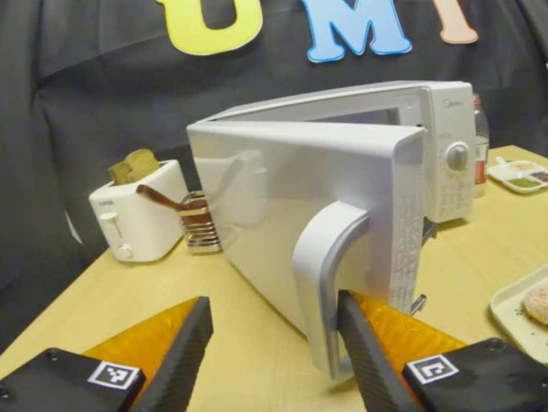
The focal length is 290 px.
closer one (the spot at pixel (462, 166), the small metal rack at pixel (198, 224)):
spot at pixel (462, 166)
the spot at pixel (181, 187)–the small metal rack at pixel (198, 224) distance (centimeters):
16.6
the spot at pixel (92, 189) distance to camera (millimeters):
813
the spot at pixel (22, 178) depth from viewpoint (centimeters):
61.2
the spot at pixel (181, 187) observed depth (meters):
0.651
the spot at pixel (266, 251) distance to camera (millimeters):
281
